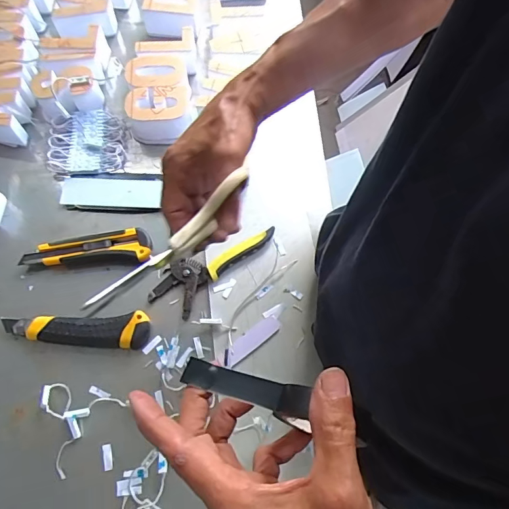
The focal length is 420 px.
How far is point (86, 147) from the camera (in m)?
0.57
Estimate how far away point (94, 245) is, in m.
0.51
